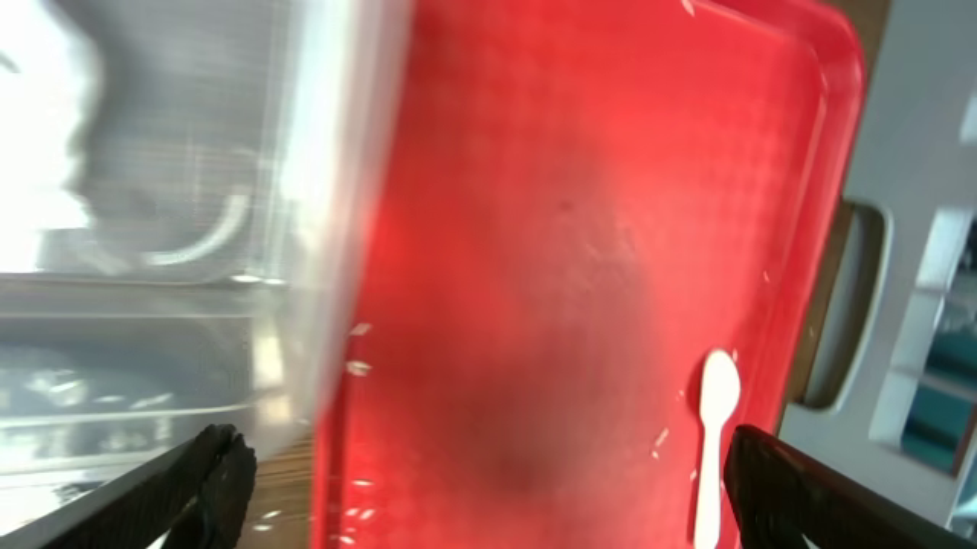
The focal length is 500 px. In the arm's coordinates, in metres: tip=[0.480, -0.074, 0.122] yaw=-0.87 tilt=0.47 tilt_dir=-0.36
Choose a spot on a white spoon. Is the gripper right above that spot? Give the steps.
White spoon: pixel (721, 375)
Spot straight below the gripper: (363, 291)
Offset right in the image ≈ 0.218 m
Offset up in the image ≈ -0.077 m
Image right, in the arm's axes = (cos(yaw), sin(yaw)) = (cos(-0.87), sin(-0.87)) = (0.645, -0.764)
Image up, in the arm's axes = (-sin(yaw), cos(yaw)) = (0.764, 0.645)
Move = offset right * image right + offset up * image up = 0.218 * (0.645, -0.764) + (-0.077) * (0.764, 0.645) = (0.082, -0.216) m
New position = tip + move = (0.480, -0.074) + (0.082, -0.216) = (0.562, -0.290) m
Distance to move = sqrt(0.082^2 + (-0.216)^2) = 0.231 m
Lined up (within 0.02 m)? 0.231 >= 0.02, so no
